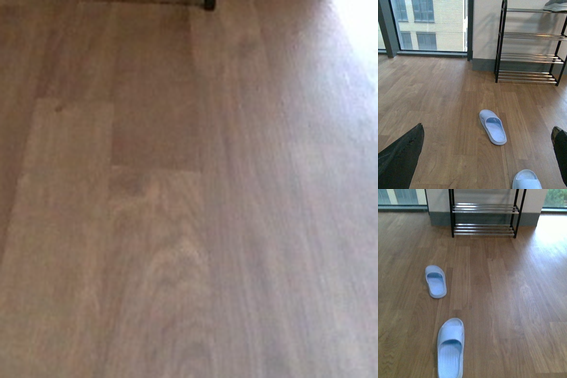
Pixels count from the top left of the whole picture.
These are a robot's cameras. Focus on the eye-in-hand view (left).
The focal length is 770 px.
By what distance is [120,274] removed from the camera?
2.554ft

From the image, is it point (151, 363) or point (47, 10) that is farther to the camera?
point (47, 10)

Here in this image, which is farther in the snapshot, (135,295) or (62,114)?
(62,114)

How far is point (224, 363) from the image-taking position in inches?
28.21

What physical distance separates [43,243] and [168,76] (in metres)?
0.368

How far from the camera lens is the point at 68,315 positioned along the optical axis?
0.731 meters

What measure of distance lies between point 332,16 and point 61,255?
0.680 metres

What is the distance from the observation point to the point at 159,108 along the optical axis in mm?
1002

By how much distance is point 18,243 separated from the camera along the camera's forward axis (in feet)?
2.586

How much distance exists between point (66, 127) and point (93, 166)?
0.264 feet

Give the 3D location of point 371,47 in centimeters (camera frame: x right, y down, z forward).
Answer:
(26.3, -21.1, 118.5)

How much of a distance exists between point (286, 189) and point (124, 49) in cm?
35.1

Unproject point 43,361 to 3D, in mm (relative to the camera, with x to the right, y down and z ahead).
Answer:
(-129, 152, 690)

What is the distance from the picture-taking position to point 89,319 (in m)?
0.730

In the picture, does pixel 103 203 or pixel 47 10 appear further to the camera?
pixel 47 10

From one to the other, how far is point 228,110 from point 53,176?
10.30 inches

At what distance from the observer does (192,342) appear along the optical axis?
0.729 metres

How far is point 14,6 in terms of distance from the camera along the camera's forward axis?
118.3 cm

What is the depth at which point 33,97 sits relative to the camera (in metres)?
0.991

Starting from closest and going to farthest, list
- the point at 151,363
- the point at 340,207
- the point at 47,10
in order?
the point at 151,363 → the point at 340,207 → the point at 47,10

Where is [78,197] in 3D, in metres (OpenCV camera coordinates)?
(-0.123, 0.010, 0.853)

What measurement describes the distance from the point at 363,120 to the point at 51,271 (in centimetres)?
47.2

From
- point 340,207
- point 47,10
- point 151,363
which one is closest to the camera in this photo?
point 151,363
